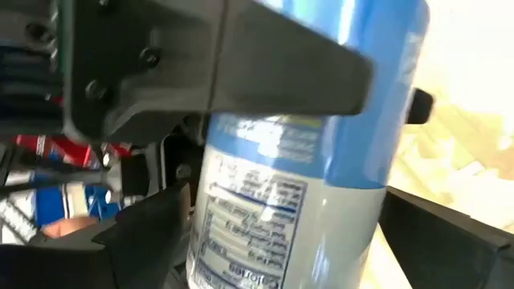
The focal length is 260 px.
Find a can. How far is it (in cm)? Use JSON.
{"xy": [295, 169], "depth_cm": 6.8}
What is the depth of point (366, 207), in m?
0.075
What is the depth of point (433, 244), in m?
0.076
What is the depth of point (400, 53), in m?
0.070
